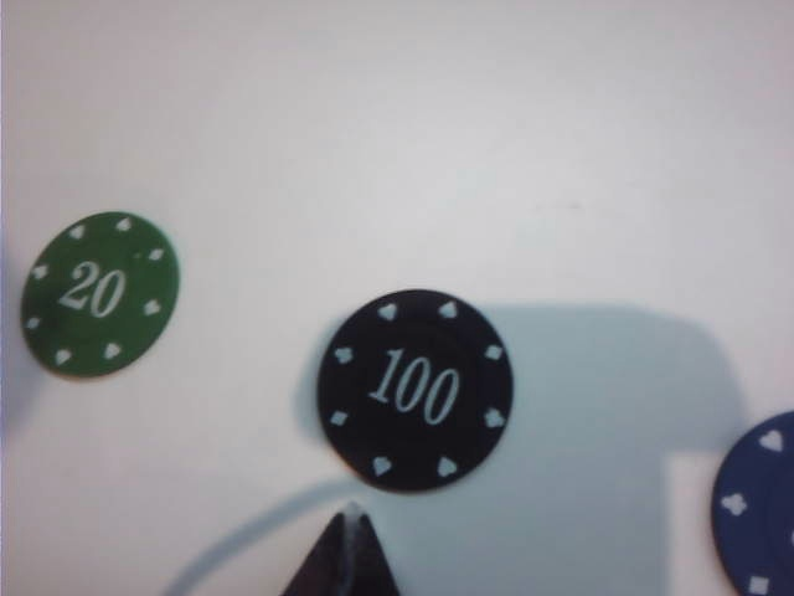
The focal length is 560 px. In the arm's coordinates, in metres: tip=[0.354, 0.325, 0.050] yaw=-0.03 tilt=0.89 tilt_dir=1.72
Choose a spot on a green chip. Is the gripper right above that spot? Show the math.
Green chip: at (103, 284)
Going straight down, the gripper lands at: (368, 513)
Error right in the image ≈ -0.063 m
Error up in the image ≈ 0.046 m
Image right, in the arm's axes = (cos(yaw), sin(yaw)) = (cos(-0.03), sin(-0.03)) = (1.000, -0.030)
Image up, in the arm's axes = (-sin(yaw), cos(yaw)) = (0.030, 1.000)
Move = error right * image right + error up * image up = -0.063 * (1.000, -0.030) + 0.046 * (0.030, 1.000) = (-0.062, 0.048) m
New position = tip + move = (0.354, 0.325) + (-0.062, 0.048) = (0.292, 0.373) m
Length of the move = sqrt((-0.062)^2 + 0.048^2) = 0.078 m
Lined up (within 0.02 m)? 0.078 >= 0.02, so no
